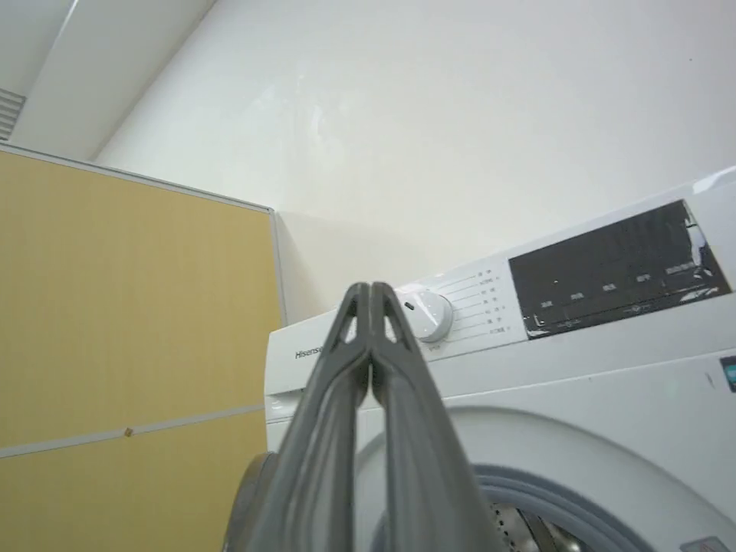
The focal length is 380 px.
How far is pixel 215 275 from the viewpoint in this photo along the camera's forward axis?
45.72 inches

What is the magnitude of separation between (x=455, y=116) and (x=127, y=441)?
112.1 centimetres

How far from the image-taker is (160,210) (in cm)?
108.3

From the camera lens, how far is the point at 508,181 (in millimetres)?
816

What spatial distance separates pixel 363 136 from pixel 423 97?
212 millimetres

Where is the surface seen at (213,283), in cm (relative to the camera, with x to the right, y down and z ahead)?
(-47.8, 2.3, 115.0)

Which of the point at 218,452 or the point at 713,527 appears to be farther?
the point at 218,452

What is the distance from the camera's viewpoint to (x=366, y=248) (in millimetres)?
1062

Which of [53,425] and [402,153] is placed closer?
[53,425]

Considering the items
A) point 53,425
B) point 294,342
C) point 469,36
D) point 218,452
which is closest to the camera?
point 294,342

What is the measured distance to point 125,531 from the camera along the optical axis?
2.695ft

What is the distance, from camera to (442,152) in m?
0.941

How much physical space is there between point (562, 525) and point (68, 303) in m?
1.023

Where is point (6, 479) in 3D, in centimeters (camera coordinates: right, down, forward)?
(-71.3, 40.2, 69.4)

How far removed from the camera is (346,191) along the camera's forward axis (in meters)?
1.131

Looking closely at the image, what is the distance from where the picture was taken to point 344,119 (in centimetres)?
114.8

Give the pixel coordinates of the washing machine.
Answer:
(566, 368)

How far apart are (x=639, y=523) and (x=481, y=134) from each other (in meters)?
0.791
